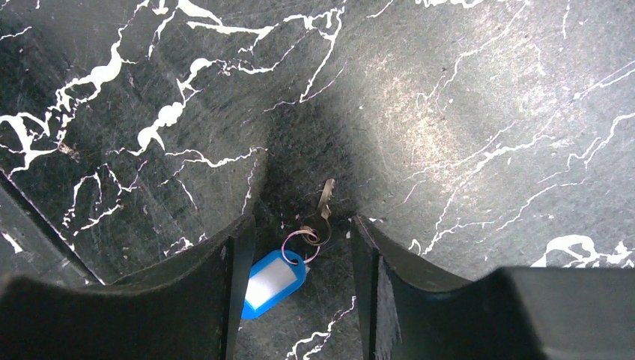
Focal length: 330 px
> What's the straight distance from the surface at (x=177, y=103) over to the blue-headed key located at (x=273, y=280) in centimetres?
9.4
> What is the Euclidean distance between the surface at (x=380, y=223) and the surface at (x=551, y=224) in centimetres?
7.7
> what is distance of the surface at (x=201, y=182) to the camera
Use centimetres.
15.5
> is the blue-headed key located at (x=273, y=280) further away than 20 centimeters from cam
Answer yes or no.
no
